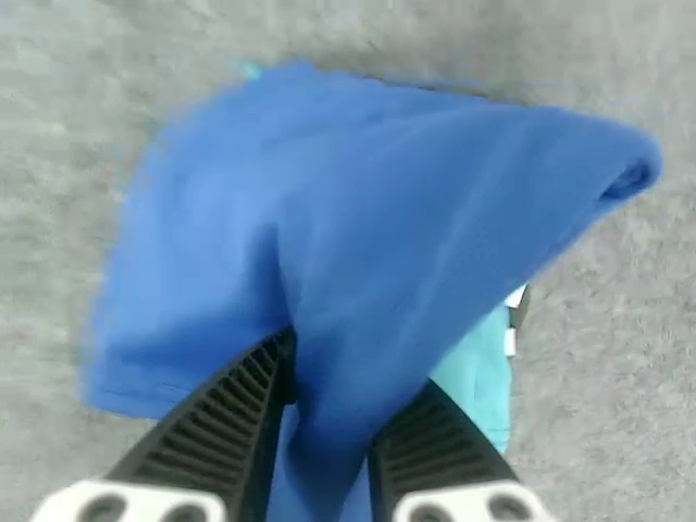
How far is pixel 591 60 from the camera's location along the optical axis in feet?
0.893

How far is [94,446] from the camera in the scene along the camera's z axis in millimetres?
237

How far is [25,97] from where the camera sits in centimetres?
22.0

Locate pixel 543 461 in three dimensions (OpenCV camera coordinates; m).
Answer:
(0.107, 0.116, 0.286)

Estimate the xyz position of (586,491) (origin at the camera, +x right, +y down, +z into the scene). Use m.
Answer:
(0.136, 0.137, 0.293)

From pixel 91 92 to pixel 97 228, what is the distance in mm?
62

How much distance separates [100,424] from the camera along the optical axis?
237 mm

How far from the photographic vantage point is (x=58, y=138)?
0.224 metres

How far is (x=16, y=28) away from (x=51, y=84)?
0.028m

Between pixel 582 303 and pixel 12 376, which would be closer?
pixel 12 376

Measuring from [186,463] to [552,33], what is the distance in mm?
277

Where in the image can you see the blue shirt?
[380, 219]

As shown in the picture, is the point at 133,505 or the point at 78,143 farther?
the point at 78,143

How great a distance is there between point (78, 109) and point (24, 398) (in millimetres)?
137

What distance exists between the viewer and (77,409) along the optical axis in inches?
9.23

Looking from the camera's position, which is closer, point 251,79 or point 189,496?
point 189,496

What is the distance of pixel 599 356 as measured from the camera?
0.943ft

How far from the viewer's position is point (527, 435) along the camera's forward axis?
0.282 metres
